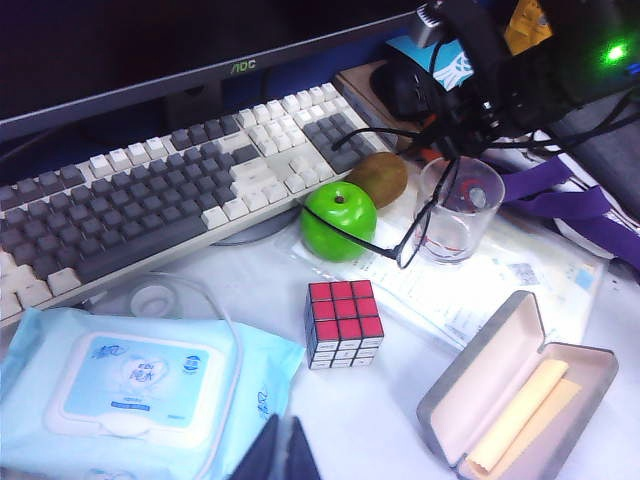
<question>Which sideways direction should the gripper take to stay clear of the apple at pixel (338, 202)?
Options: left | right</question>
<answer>left</answer>
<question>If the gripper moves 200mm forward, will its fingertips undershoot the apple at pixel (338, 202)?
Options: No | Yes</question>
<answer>Yes</answer>
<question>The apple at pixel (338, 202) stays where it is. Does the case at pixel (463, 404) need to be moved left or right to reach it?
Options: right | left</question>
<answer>left</answer>
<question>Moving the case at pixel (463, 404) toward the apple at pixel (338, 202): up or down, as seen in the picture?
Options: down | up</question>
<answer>up</answer>
